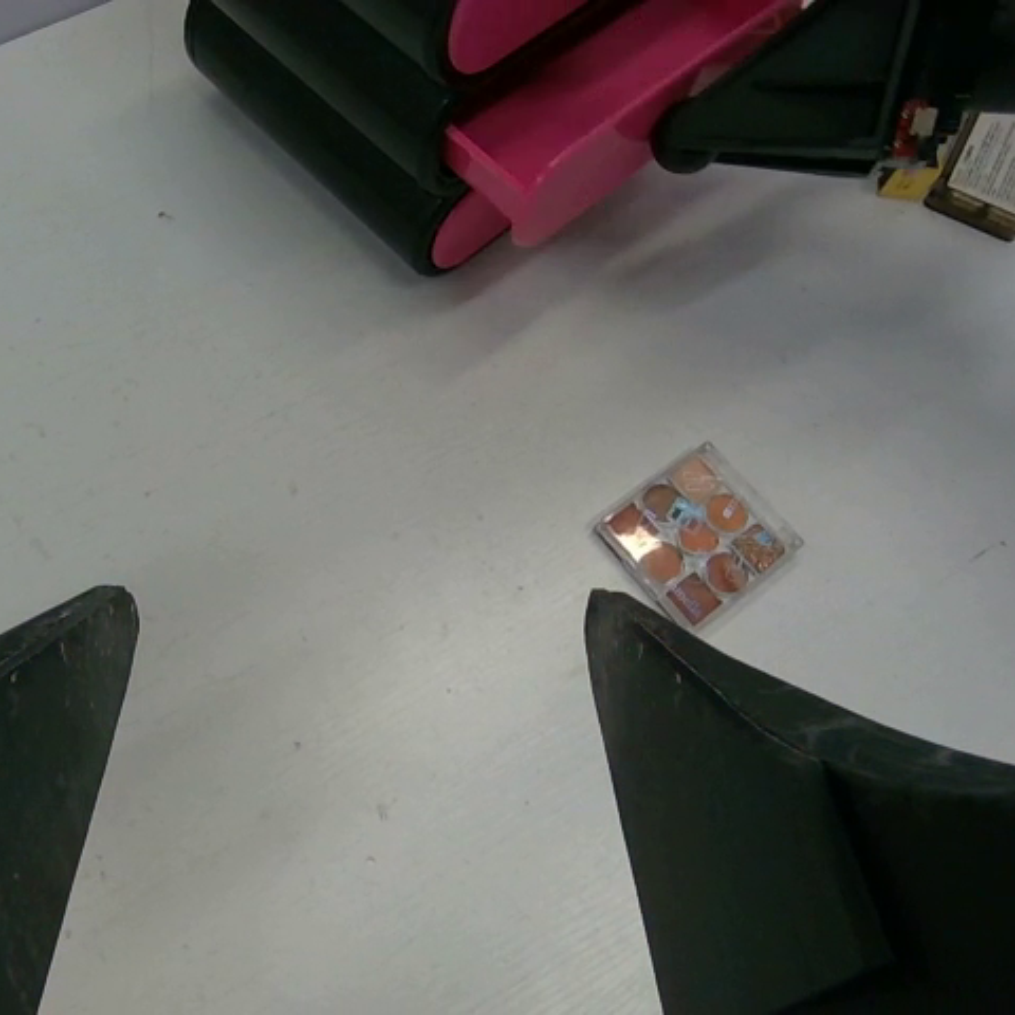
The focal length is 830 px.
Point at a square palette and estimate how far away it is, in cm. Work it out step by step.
Pixel: (694, 533)
Edge pixels: (651, 481), (751, 598)
Apparent span = √((751 − 651)² + (598 − 481)²) = 154 px
Physical span ≈ 7.0 cm
Depth = focal length × physical span / apparent span = 830 × 7.0 / 154 = 37.7 cm
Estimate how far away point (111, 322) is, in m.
0.43
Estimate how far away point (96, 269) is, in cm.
43.9
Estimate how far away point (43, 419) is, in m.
0.41
